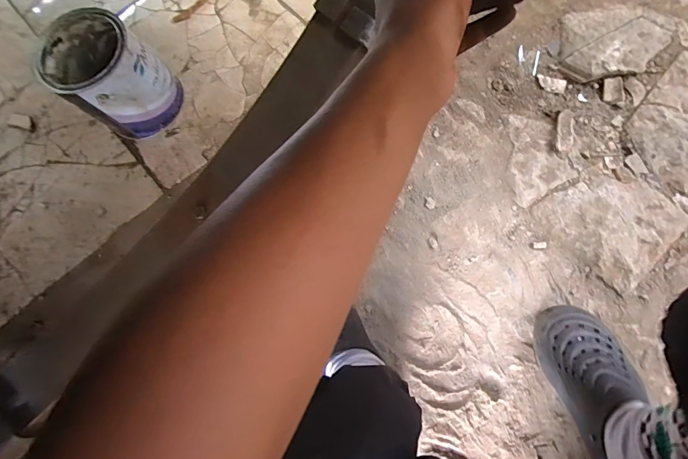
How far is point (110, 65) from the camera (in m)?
0.565
